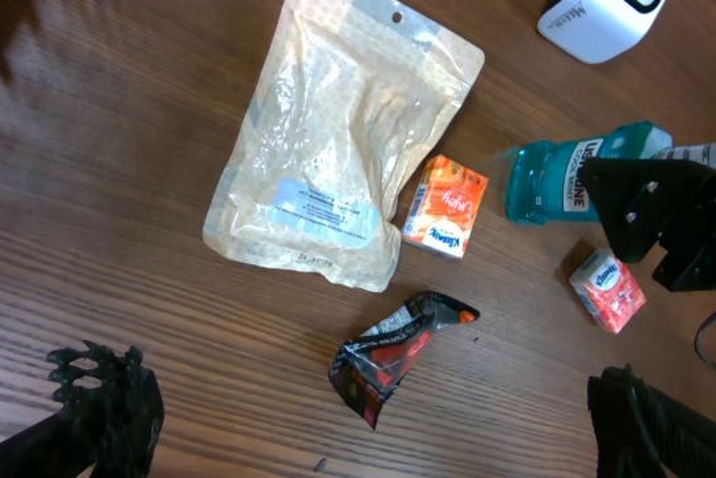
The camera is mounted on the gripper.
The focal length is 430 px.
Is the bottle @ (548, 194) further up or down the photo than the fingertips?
Up.
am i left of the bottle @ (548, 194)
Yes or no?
Yes.
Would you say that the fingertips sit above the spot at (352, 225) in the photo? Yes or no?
No.
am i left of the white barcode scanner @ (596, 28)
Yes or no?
Yes.
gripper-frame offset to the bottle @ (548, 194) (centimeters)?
Right: 14.0 centimeters, then down: 5.1 centimeters, then forward: 26.7 centimeters.
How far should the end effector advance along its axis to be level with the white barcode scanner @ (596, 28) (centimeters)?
36.3 centimeters.
